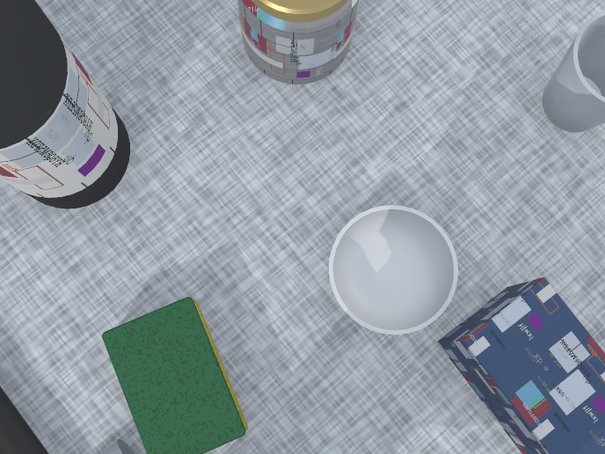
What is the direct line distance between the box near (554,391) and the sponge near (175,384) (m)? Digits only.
0.243

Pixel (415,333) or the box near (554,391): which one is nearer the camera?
box near (554,391)

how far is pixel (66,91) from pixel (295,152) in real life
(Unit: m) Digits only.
0.197

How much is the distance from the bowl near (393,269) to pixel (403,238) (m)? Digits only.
0.024

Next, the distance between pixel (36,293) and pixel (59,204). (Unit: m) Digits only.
0.067

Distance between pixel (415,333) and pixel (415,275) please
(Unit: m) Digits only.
0.042

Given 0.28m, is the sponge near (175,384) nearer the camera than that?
Nope

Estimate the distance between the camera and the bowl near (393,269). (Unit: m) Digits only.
0.520

